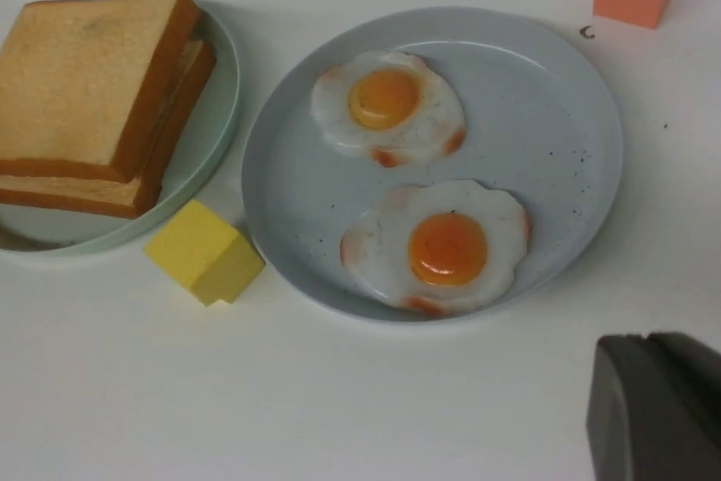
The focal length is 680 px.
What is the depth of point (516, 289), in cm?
30.6
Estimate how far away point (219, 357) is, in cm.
32.5
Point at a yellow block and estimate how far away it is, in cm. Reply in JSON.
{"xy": [200, 251], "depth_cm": 31.4}
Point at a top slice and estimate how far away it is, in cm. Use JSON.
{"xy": [63, 112], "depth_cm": 36.3}
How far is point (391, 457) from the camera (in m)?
0.287
